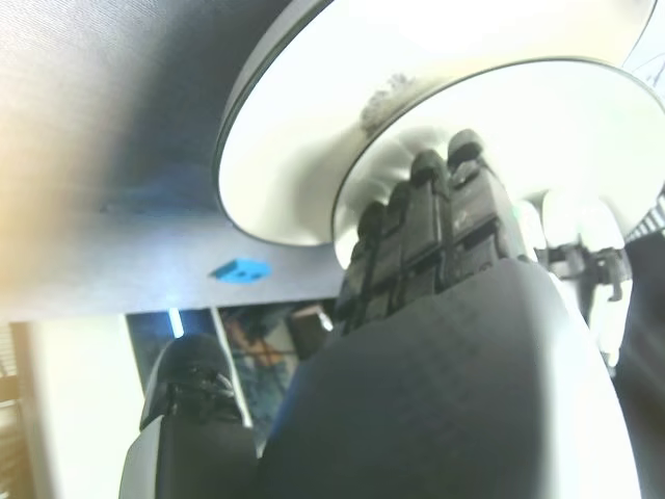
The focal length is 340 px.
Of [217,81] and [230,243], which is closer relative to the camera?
[217,81]

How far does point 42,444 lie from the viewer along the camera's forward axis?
432 millimetres

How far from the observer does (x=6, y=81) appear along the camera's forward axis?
3.47 inches

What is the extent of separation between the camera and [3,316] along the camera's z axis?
200 mm

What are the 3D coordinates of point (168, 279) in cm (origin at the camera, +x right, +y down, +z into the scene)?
(-13.5, 1.0, 24.8)

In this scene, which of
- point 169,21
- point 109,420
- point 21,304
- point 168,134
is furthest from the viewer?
point 109,420

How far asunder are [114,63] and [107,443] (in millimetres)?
480

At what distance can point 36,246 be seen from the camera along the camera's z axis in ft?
0.512

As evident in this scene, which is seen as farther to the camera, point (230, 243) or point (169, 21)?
point (230, 243)

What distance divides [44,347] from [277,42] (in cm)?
57.1

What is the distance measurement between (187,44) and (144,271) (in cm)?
16.6

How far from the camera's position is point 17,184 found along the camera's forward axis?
0.120 m

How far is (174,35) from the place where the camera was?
0.096 m

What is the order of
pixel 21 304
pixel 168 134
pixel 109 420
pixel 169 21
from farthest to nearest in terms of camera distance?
pixel 109 420
pixel 21 304
pixel 168 134
pixel 169 21

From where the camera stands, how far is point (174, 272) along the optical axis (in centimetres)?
24.1

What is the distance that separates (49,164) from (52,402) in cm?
47.5

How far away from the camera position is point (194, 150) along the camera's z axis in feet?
0.462

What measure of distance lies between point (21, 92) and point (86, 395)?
466mm

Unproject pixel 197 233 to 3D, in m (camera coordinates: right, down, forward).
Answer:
(-0.094, -0.019, 0.205)

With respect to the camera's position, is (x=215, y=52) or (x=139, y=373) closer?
(x=215, y=52)

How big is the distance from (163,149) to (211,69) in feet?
0.135

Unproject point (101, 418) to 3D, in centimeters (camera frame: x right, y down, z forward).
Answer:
(-31.7, 19.0, 42.0)

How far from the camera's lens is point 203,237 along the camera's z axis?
0.693ft
